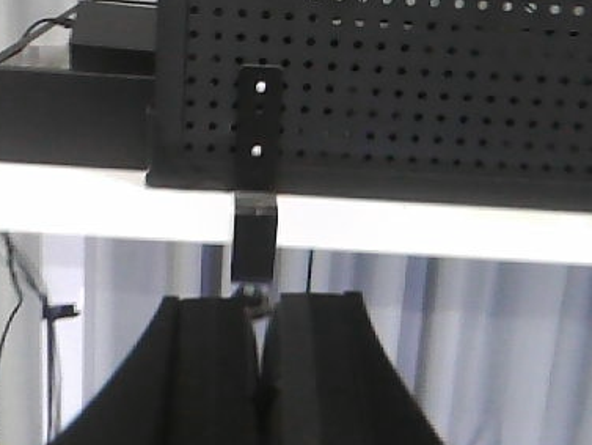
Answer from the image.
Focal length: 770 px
- What's the camera's distance to the black box located at (66,98)?
- 55.0 centimetres
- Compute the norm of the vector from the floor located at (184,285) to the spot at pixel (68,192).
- floor not found
- Tell me if the spot at pixel (434,49) is nearer to the camera than 120 centimetres. True or false?
- true
- The clamp bracket is how far from the camera?
- 53.9 centimetres
- From the camera, how far is the spot at pixel (539,200)?
- 56.7 centimetres
